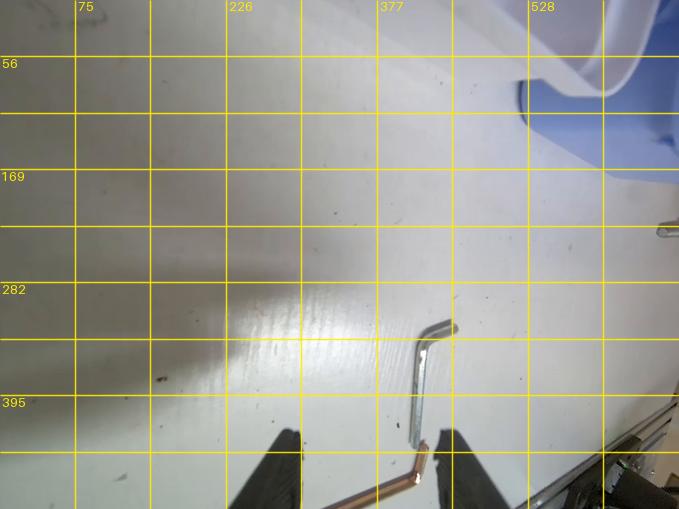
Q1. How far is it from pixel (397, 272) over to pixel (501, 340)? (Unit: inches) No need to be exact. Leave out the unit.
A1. 4

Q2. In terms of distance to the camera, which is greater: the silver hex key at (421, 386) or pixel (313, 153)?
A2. silver hex key at (421, 386)

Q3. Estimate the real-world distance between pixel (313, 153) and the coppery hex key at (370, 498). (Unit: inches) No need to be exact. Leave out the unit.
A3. 7

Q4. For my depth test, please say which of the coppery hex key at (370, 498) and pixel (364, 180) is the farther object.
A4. coppery hex key at (370, 498)

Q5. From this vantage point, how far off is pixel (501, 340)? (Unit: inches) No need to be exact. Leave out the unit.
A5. 8

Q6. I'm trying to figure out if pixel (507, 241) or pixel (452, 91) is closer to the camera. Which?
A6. pixel (452, 91)

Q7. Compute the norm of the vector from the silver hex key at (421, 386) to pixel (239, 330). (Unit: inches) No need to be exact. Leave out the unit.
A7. 4

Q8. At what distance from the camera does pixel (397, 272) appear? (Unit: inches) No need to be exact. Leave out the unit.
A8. 6

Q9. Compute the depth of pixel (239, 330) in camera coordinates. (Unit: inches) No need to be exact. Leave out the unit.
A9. 5

